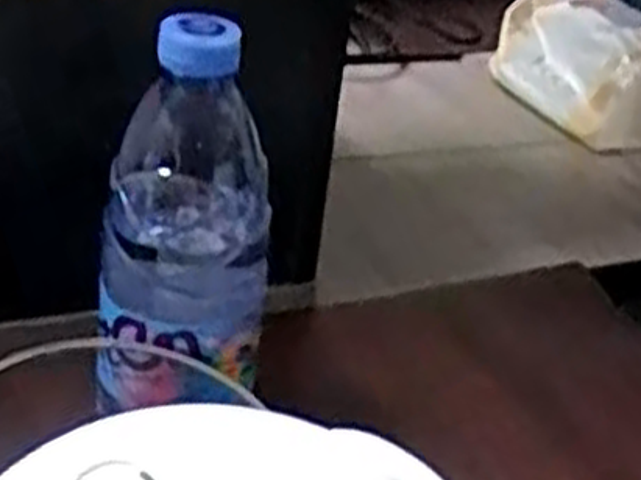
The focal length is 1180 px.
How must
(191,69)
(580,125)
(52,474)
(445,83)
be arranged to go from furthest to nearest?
1. (445,83)
2. (580,125)
3. (191,69)
4. (52,474)

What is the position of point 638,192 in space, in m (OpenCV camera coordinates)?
(0.242, -0.036, 0.914)

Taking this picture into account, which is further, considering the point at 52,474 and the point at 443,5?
the point at 443,5

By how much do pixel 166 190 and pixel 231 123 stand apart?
3.9 centimetres

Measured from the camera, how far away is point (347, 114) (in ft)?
3.12

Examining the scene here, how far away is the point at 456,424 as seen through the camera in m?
0.62

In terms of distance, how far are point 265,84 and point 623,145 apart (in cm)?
42.5

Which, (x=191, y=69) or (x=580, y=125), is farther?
(x=580, y=125)

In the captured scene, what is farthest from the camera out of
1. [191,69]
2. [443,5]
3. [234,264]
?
[443,5]

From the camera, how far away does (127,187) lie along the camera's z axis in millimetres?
472

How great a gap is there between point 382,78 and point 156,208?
1.900ft

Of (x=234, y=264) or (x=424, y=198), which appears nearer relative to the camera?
(x=234, y=264)

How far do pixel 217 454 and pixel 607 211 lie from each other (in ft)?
1.80

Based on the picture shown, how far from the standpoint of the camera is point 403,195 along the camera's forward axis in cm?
85.4

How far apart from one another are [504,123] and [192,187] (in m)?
0.67

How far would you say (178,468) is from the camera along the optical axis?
414 millimetres

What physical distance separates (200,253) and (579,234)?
451 mm

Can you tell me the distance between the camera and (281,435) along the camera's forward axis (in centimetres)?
44.3

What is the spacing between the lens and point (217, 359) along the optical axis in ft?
1.61

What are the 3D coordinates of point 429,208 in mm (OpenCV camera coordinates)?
(78, -23, 856)

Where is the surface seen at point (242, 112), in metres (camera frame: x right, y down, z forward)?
(-0.031, -0.051, 0.472)

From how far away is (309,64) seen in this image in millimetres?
605

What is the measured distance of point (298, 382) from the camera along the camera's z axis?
611 millimetres
